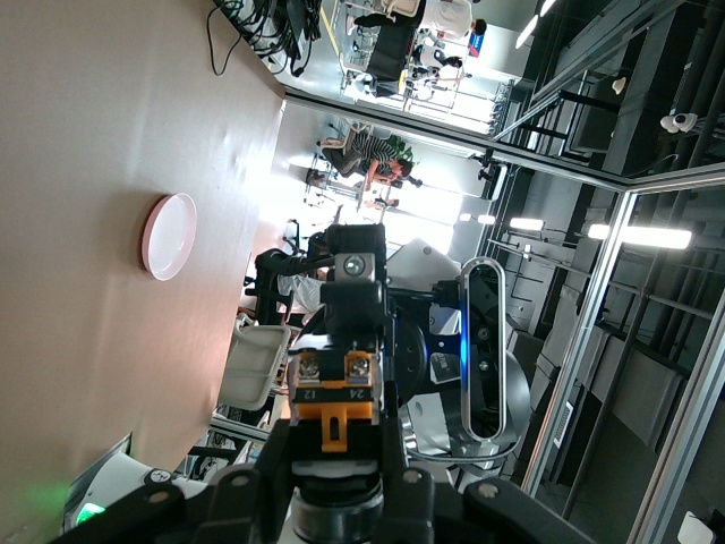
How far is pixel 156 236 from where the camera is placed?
2.820 feet

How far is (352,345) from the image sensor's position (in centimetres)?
15.2

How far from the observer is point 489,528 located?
99 millimetres

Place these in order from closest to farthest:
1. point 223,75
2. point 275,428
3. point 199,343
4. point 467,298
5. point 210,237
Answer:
point 275,428 < point 467,298 < point 223,75 < point 210,237 < point 199,343

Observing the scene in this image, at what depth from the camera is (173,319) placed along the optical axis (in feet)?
3.533

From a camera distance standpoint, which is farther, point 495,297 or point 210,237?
point 210,237

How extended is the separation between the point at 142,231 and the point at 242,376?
0.977m

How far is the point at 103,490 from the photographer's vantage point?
85.7cm

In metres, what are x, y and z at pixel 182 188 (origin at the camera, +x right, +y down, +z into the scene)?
(-0.399, -0.192, 0.953)

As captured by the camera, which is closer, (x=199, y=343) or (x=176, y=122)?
(x=176, y=122)

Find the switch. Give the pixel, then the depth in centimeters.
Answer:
(335,398), 14.0 centimeters

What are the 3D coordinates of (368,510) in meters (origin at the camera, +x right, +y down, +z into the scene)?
(0.001, 0.074, 0.138)

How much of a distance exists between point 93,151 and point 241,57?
56.9 centimetres

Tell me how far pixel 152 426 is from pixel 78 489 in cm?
27.3

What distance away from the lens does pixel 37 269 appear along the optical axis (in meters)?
0.599

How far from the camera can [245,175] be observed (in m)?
1.322

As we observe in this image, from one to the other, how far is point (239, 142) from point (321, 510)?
1.203 meters

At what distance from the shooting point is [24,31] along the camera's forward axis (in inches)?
19.47
